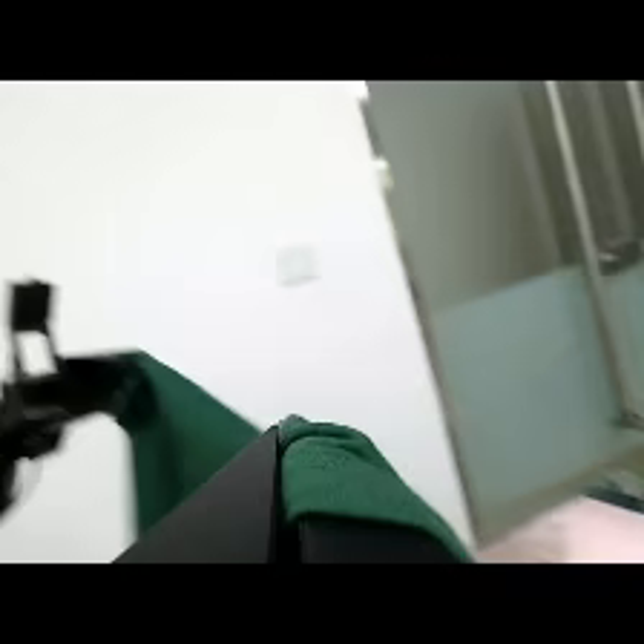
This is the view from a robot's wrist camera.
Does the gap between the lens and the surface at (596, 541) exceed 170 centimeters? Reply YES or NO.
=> NO
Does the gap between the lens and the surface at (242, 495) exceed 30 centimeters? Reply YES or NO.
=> NO
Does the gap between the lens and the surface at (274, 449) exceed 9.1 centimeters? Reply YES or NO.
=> YES
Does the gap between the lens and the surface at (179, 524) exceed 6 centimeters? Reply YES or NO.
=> YES
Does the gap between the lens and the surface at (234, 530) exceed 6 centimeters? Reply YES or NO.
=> YES
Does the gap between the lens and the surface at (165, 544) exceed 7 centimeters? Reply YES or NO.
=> YES
